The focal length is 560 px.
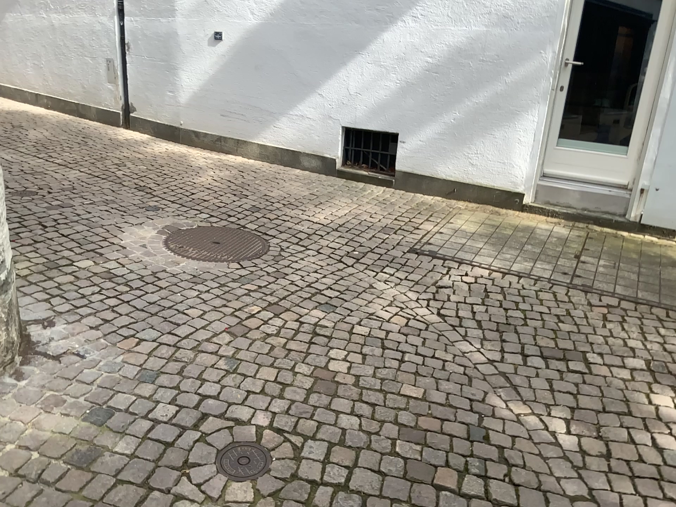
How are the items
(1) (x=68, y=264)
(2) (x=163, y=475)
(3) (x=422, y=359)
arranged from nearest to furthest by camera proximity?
(2) (x=163, y=475) → (3) (x=422, y=359) → (1) (x=68, y=264)

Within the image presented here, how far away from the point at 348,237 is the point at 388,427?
7.16 ft

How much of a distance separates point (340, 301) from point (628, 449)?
1.61 meters

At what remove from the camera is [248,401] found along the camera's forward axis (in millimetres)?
2285

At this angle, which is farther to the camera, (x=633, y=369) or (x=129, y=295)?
(x=129, y=295)

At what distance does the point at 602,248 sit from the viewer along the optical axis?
13.6 ft

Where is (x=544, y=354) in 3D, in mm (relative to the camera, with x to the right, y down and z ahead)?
(1069, 506, 2840)

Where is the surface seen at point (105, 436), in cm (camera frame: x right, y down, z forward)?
(-82, 65, 202)

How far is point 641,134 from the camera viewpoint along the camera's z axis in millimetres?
4266

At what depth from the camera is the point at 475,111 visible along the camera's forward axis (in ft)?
15.7

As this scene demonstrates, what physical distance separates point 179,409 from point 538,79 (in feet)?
12.6

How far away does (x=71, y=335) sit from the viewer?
2.60 meters

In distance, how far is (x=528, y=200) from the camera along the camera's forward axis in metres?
4.84

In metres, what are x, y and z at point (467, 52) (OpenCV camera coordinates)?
(1.13, -1.68, 4.70)

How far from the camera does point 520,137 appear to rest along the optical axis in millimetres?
4707

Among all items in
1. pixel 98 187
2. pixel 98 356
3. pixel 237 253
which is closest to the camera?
pixel 98 356

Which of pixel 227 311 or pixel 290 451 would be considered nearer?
pixel 290 451

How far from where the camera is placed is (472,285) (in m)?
3.56

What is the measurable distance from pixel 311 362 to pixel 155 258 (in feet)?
4.88

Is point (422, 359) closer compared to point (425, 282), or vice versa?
point (422, 359)

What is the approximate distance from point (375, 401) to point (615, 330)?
1.56 metres

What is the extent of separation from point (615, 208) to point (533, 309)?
76.7 inches

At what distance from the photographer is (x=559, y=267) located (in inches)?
151
